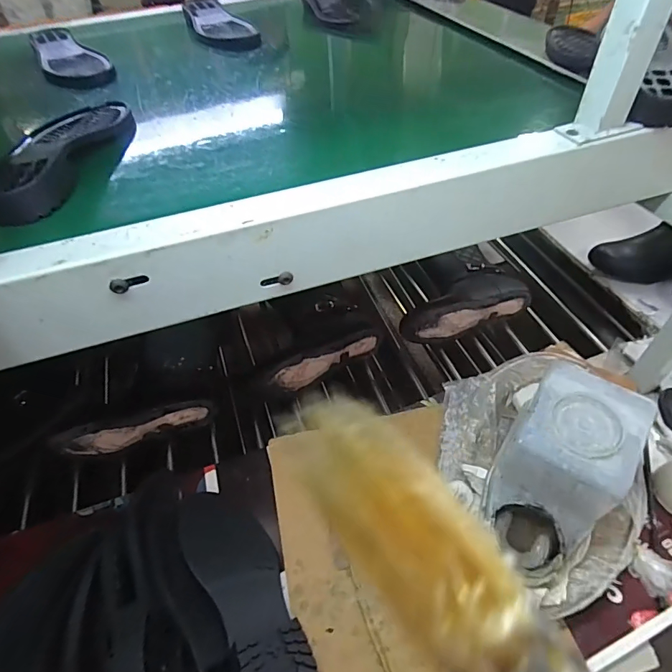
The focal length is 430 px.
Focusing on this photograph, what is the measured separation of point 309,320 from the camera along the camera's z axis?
74.1 cm

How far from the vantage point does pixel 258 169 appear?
0.412 metres

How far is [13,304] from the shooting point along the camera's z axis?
1.047 feet

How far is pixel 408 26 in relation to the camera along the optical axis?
0.690 meters

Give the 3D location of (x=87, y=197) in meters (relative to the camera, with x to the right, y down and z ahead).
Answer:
(-0.226, -0.126, 0.395)

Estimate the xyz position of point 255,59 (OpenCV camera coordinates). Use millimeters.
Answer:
(-118, -407, 638)

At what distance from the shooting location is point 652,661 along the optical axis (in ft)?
1.375

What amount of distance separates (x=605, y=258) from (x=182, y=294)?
2.390 ft

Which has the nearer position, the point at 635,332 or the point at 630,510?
the point at 630,510

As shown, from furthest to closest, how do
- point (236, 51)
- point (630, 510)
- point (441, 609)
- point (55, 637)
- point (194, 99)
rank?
point (236, 51)
point (194, 99)
point (630, 510)
point (441, 609)
point (55, 637)

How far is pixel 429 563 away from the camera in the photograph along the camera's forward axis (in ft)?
1.495

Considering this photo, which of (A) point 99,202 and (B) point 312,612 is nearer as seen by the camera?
(A) point 99,202

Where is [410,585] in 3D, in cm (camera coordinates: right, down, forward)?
(7.6, 25.5, 44.4)

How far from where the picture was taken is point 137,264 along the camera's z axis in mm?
329

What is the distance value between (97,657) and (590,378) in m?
0.505

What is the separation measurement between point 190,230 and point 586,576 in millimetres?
495

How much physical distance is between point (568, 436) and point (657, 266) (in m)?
0.522

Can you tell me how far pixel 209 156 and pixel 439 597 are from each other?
0.499 metres

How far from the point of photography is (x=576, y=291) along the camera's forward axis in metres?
0.853

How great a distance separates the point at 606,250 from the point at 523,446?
0.520 metres

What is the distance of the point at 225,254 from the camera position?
0.346 metres

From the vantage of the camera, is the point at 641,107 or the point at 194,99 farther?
the point at 194,99

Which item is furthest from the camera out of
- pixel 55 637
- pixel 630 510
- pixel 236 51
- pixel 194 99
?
pixel 236 51
